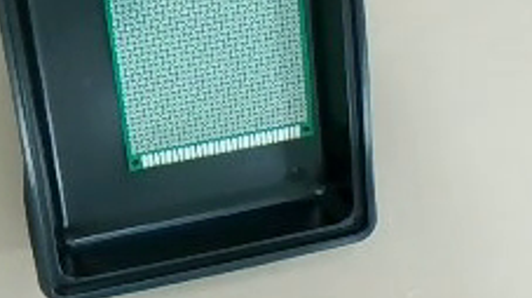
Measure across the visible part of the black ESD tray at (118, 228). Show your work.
Real size ≈ 13.2 cm
Edge pixels: (6, 53), (361, 2)
Size in the image = sqrt((361 - 6)^2 + (53 - 2)^2) = 359 px
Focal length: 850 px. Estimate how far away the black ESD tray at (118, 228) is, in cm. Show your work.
Distance from the camera = focal length * real size / size in the image = 850 * 13.2 / 359 = 31.3 cm
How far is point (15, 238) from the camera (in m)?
0.34
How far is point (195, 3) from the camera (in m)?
0.33
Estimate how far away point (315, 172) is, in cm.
35.8
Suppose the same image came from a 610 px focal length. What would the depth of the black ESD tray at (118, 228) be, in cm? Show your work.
Distance from the camera = focal length * real size / size in the image = 610 * 13.2 / 359 = 22.4 cm
